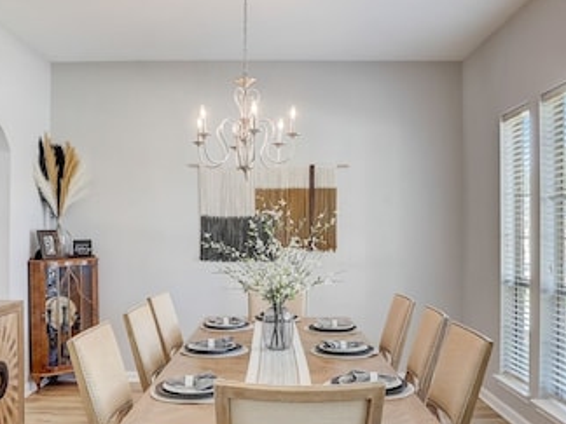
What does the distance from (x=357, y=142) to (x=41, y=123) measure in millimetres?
2742

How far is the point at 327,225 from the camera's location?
571cm

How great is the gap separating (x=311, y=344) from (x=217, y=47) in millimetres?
2876

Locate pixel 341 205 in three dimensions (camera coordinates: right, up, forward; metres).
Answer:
(0.51, 0.06, 5.75)

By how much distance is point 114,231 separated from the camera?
570 cm

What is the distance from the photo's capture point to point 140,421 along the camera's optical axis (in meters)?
2.11

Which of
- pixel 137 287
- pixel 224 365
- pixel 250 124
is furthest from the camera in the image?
pixel 137 287

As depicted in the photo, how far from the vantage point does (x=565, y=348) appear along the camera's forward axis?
3926mm

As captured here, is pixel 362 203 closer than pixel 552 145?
No

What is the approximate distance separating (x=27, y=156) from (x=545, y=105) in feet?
12.7

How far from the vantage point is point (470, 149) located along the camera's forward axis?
559 centimetres

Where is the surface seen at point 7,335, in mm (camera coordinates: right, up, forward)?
(-1626, -734, 3767)

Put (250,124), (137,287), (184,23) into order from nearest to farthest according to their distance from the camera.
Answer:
(250,124)
(184,23)
(137,287)

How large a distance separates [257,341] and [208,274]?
2310 mm

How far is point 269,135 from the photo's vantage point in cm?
566

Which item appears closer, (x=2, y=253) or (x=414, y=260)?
(x=2, y=253)

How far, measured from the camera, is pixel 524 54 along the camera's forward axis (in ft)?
14.5

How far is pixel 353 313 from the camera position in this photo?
5708mm

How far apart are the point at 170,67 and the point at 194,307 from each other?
84.3 inches

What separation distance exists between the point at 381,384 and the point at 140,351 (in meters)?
1.68

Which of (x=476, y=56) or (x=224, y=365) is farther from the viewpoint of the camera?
(x=476, y=56)

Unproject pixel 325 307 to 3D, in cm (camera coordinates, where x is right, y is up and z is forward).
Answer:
(37, -85, 568)

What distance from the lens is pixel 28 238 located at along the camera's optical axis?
17.0ft
